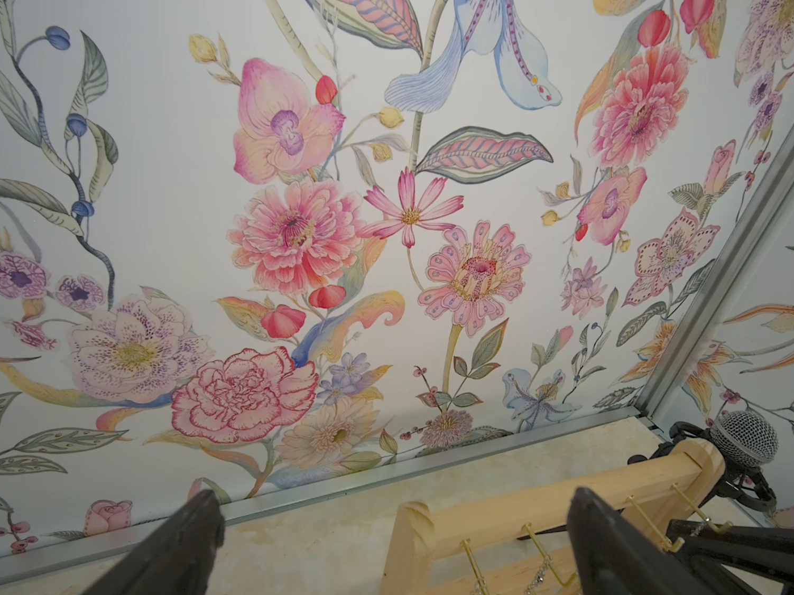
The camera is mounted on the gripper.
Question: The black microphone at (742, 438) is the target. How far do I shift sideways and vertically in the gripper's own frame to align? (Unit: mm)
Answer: 349 mm right; 183 mm down

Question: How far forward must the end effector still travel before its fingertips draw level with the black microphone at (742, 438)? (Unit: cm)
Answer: about 20.1 cm

